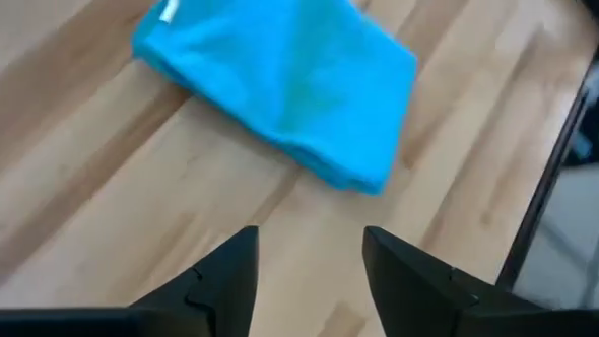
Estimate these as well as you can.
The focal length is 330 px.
1. What left-right and up-down translation of the end effector aligns it with the towel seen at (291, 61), leaving depth alone in cm? Just the number. Positive means right and up.
-1, +6
2. Going 40 centimeters along the direction the fingers point: short of the towel still? Return a boolean.
False
